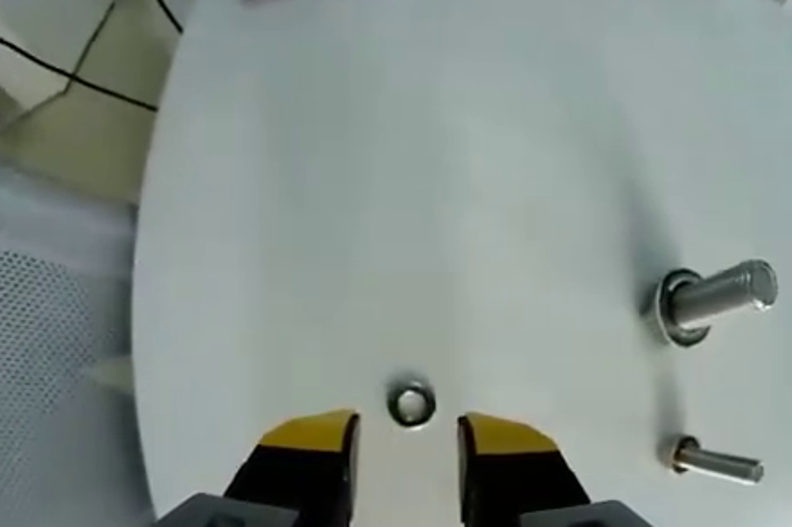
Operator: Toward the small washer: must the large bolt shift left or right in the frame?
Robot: Left.
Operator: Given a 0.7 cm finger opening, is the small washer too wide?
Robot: Yep.
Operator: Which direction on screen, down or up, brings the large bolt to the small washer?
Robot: Down.
